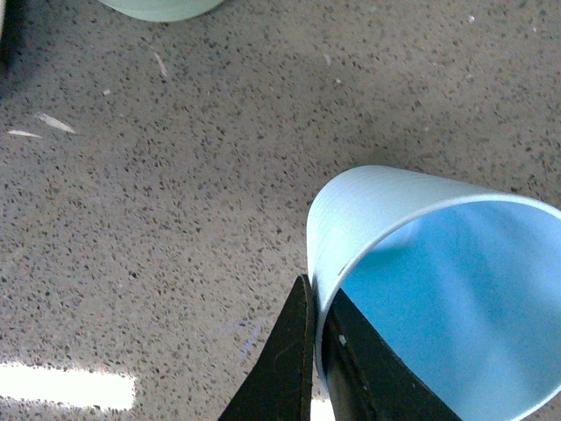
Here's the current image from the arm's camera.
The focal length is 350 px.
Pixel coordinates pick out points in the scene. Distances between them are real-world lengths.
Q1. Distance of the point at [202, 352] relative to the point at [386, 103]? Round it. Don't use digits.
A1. sixteen centimetres

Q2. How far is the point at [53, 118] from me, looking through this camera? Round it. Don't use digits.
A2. eighteen centimetres

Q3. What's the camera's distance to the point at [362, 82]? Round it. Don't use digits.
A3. eighteen centimetres

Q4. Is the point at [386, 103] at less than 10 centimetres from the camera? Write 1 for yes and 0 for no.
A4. 0

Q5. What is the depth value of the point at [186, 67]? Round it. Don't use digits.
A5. eighteen centimetres

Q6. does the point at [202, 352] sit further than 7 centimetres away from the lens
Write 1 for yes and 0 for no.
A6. 1

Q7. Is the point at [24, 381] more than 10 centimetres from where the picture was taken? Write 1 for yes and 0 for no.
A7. 1

